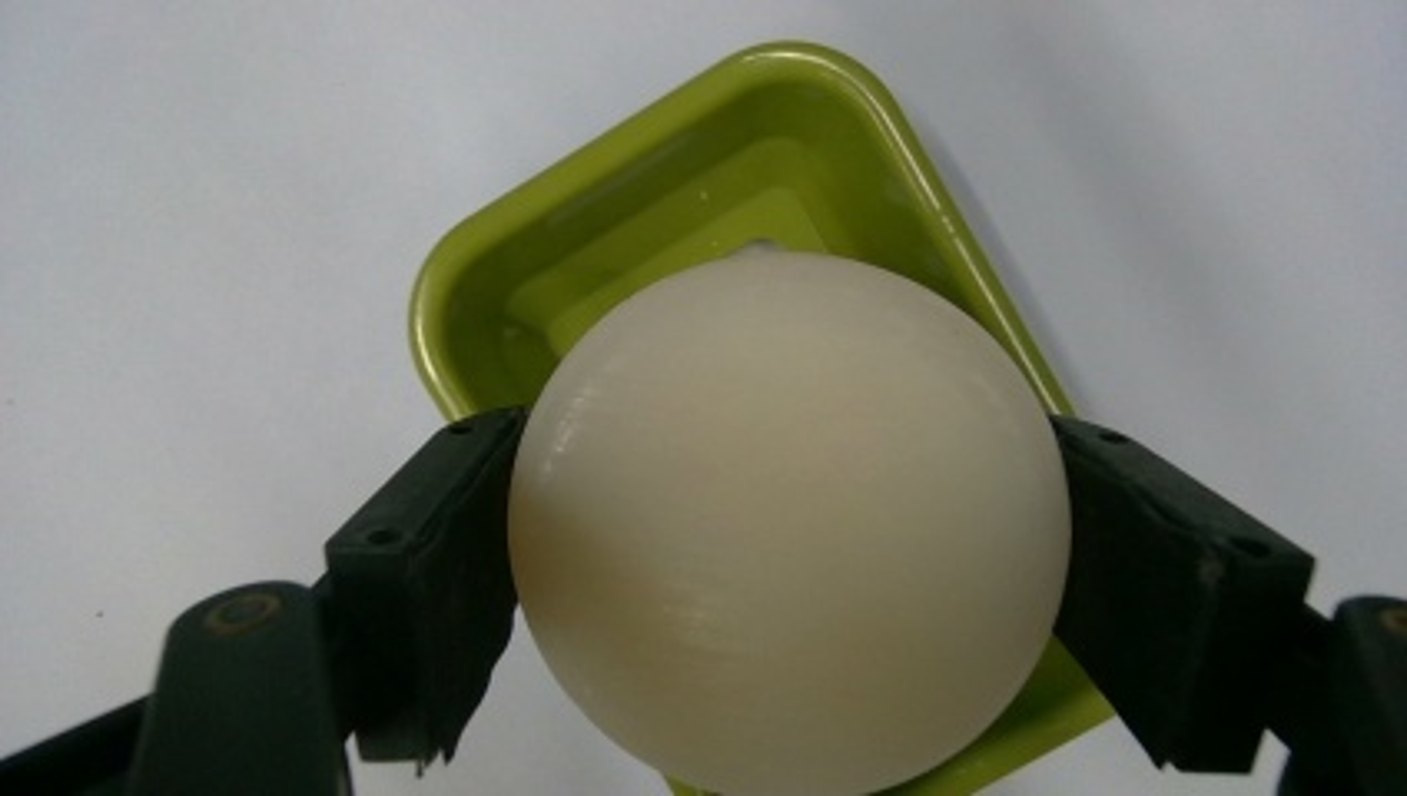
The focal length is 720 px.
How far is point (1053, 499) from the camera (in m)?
0.077
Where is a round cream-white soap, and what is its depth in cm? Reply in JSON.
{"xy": [788, 512], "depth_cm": 7.3}
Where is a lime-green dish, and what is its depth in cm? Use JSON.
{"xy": [774, 157], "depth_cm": 13.7}
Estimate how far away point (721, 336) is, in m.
0.074
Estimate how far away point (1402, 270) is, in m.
0.146
